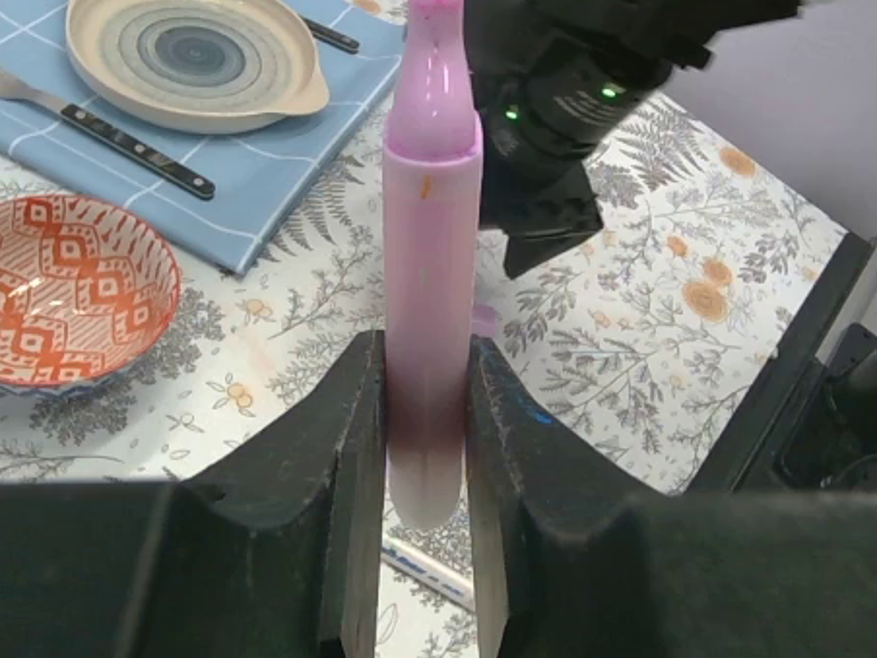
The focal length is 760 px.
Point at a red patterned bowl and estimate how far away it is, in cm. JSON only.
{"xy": [49, 290], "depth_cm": 41.8}
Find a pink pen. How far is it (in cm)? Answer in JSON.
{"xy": [433, 136], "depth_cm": 10.2}
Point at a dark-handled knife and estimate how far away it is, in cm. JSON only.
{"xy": [324, 33], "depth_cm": 66.3}
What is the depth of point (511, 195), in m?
0.419
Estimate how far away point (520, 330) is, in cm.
52.6
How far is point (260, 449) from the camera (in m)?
0.088
